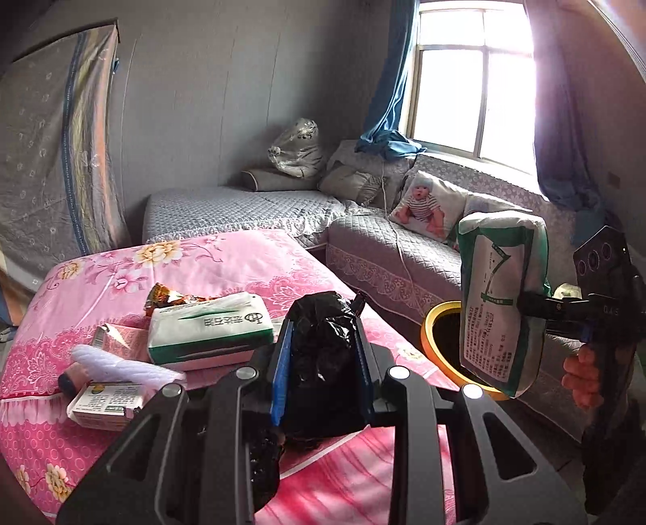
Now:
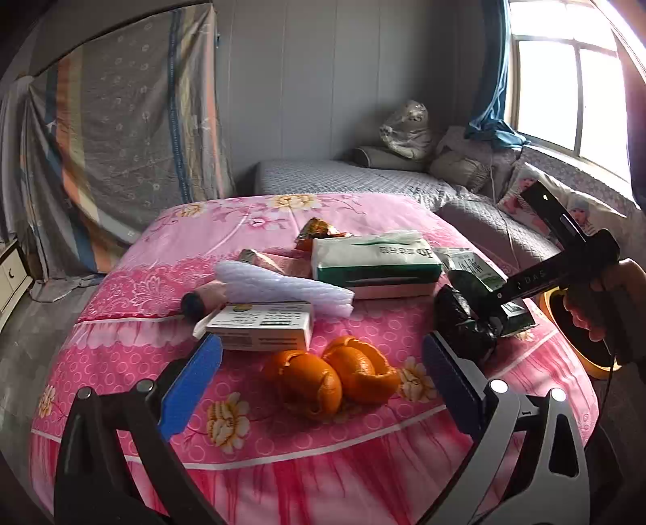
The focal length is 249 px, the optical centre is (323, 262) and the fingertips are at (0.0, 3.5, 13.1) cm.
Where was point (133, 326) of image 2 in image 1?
[33, 404]
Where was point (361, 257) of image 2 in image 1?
[185, 332]
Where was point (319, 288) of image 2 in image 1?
[145, 374]
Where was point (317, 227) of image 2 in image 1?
[159, 294]
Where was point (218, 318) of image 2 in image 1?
[81, 401]
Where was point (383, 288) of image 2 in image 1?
[216, 358]
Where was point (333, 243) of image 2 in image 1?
[165, 317]
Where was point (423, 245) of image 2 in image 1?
[254, 308]
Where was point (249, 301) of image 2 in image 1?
[104, 381]
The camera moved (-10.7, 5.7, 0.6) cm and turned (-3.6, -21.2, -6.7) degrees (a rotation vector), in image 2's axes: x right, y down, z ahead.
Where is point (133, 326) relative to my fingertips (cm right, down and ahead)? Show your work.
Same point in image 1: (33, 404)
Lens distortion: too large to triangulate
Depth: about 23.4 cm
Right of the camera: about -23.6 cm
Down from the camera: about 8.0 cm
From the fingertips = (right, down, depth) - fingertips = (-23.6, 8.0, 23.4) - (0.0, 3.5, 13.1) = (-23.6, 4.5, 10.3) cm
Between the fingers? no
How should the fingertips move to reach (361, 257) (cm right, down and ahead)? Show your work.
Same point in image 1: (185, 332)
Lens distortion: too large to triangulate
Depth: about 28.6 cm
Right of the camera: about 4.5 cm
Down from the camera: about -0.7 cm
From the fingertips = (right, down, depth) - fingertips = (4.5, -0.7, 28.6) - (0.0, 3.5, 13.1) = (4.5, -4.2, 15.5) cm
Between the fingers? no
